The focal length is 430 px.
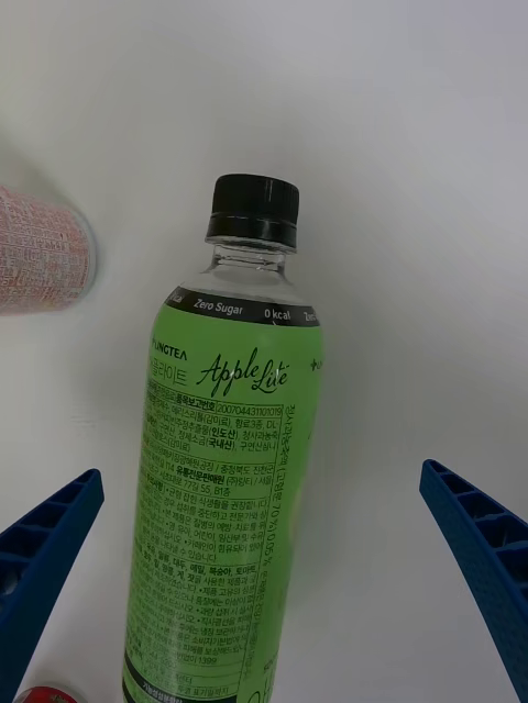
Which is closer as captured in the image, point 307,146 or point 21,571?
point 21,571

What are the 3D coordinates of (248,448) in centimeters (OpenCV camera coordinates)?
(-0.5, 3.0, 13.4)

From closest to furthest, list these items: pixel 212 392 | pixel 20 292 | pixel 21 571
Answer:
pixel 21 571
pixel 212 392
pixel 20 292

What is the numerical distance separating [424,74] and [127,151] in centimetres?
12.7

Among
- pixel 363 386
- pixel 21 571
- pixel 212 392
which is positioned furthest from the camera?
pixel 363 386

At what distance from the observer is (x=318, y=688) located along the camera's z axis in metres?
0.209

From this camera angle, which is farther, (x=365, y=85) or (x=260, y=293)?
(x=365, y=85)

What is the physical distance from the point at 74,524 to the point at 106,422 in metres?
0.097

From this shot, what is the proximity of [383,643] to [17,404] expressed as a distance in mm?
214

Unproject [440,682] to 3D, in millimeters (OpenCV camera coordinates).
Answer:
(82, 152, 196)

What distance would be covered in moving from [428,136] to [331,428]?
125mm

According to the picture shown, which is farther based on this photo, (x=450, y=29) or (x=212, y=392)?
(x=450, y=29)

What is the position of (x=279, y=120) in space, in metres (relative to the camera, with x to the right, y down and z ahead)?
(0.007, -0.096, 0.177)

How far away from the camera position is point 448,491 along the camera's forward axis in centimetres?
12.1

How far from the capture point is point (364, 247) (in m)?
0.178

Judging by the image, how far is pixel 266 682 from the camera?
0.538ft

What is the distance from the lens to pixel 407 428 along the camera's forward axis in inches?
7.24

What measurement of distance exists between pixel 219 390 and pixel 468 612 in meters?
0.158

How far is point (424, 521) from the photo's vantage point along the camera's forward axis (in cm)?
18.8

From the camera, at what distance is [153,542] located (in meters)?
0.146

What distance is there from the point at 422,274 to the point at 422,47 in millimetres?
86

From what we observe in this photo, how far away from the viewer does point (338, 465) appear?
19.2cm

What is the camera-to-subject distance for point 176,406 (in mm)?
136
